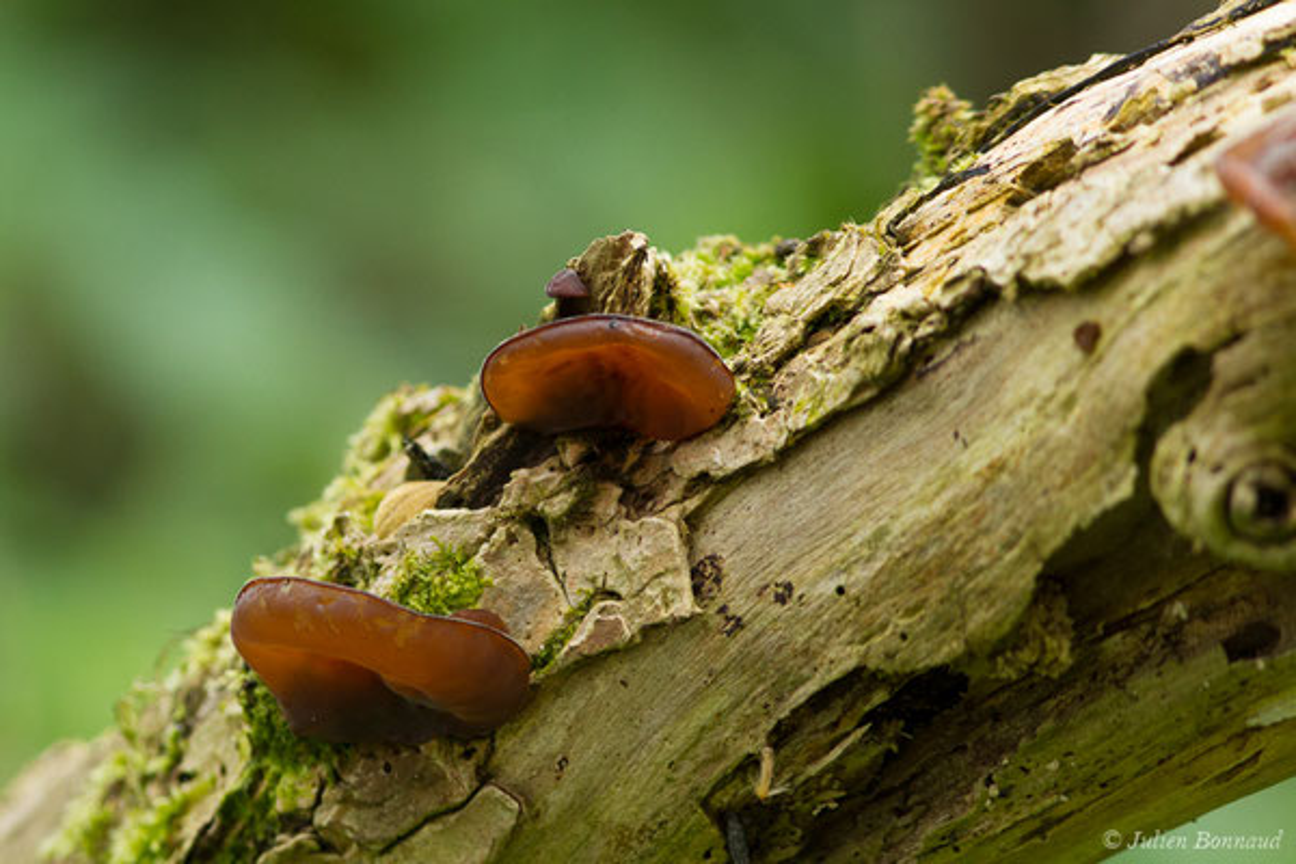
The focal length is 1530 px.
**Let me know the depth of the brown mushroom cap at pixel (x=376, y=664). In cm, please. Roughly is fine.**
17 cm

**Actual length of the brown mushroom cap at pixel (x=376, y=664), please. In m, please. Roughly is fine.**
0.03 m

